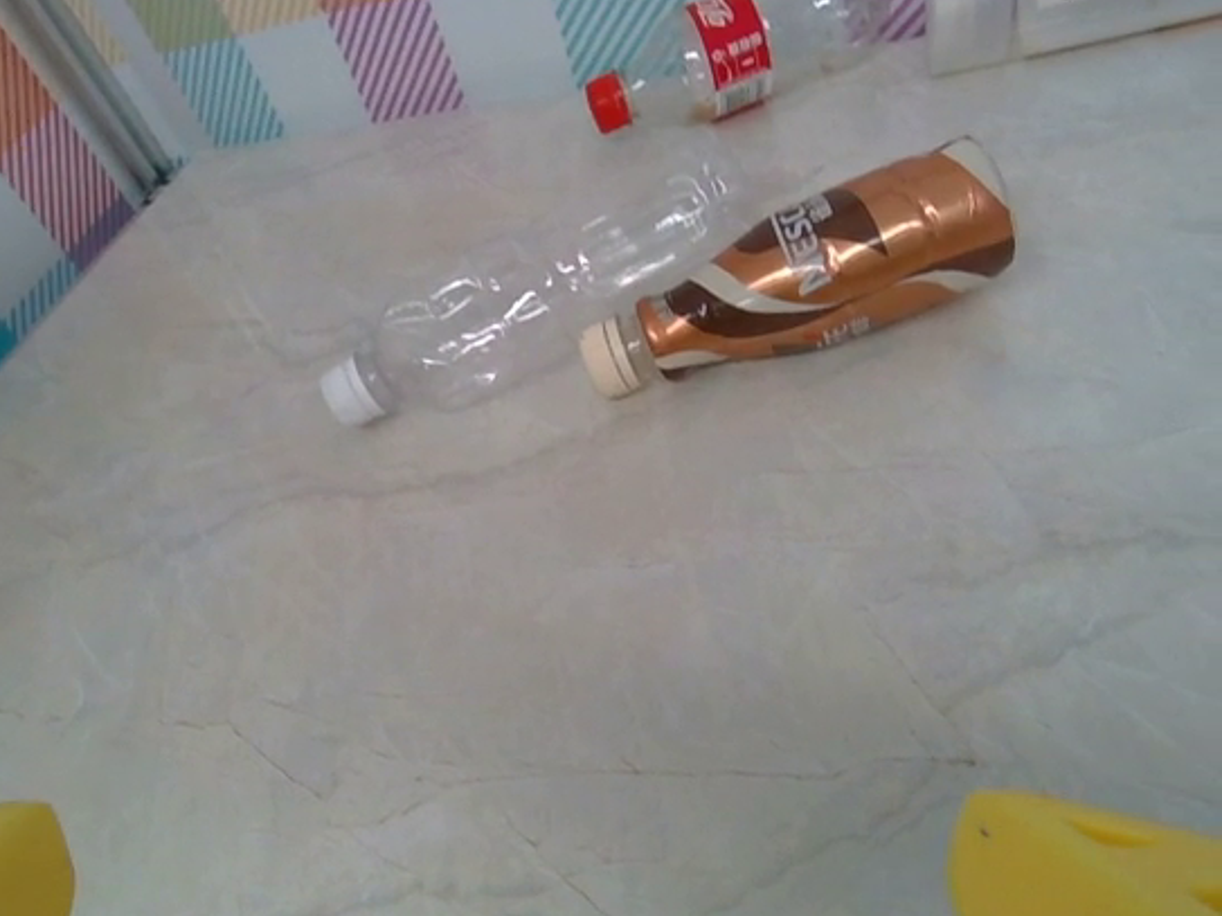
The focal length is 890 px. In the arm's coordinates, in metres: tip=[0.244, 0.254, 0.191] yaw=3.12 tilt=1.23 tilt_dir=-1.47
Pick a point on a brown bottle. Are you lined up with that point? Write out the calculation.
Brown bottle: at (903, 237)
Spot straight below the gripper: below the image
Offset right in the image ≈ 0.113 m
Offset up in the image ≈ 0.249 m
Image right, in the arm's axes = (cos(yaw), sin(yaw)) = (cos(3.12), sin(3.12)) = (-1.000, 0.022)
Image up, in the arm's axes = (-sin(yaw), cos(yaw)) = (-0.022, -1.000)
Move = offset right × image right + offset up × image up = 0.113 × (-1.000, 0.022) + 0.249 × (-0.022, -1.000) = (-0.118, -0.247) m
Goal = tip + move = (0.244, 0.254) + (-0.118, -0.247) = (0.126, 0.007) m
Length of the move = √((-0.118)² + (-0.247)²) = 0.274 m
Lined up (within 0.02 m)? 0.274 ≥ 0.02, so no
